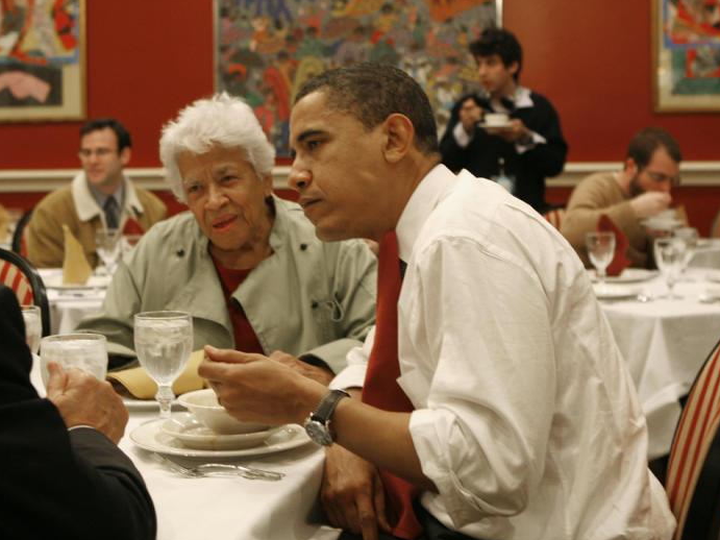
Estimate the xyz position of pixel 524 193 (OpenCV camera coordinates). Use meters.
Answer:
(1.00, -0.47, 5.48)

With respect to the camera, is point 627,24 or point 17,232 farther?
point 627,24

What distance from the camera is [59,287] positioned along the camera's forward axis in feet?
11.0

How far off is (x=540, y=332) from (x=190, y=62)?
6131 mm

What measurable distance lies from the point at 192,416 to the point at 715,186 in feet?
19.1

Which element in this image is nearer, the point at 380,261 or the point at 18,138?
the point at 380,261

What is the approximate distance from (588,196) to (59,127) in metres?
4.45

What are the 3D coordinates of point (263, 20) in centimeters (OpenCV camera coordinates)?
(-72, -186, 670)

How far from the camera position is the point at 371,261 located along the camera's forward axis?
2307 mm

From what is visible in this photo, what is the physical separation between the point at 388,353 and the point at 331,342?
789mm

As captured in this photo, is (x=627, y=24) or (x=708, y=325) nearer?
(x=708, y=325)

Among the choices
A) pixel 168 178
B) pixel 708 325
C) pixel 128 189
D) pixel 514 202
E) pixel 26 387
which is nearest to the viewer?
pixel 26 387

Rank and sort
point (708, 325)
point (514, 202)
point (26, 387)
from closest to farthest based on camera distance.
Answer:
1. point (26, 387)
2. point (514, 202)
3. point (708, 325)

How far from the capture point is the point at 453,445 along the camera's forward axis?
43.9 inches

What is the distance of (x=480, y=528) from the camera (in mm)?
1248

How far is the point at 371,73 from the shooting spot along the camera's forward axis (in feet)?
4.69

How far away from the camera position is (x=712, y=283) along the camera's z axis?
3.51m

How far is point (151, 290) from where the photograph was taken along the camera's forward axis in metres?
2.25

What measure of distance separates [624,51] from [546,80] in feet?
1.93

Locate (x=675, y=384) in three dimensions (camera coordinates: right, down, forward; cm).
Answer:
(99, 36, 282)

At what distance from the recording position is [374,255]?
2.36 m

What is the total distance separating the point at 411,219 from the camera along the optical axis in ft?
4.70

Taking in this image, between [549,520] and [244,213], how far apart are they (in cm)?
124
